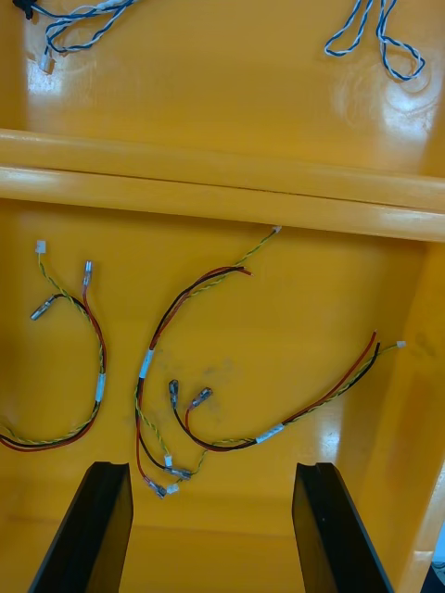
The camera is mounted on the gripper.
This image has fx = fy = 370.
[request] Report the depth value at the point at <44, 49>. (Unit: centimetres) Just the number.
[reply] 20.9
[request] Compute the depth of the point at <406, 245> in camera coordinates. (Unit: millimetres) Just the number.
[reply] 247
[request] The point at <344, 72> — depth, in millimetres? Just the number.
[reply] 215
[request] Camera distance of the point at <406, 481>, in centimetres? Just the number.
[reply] 24.9
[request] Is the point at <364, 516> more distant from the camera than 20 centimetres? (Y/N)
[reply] Y
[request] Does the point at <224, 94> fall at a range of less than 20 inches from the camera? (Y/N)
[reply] Y
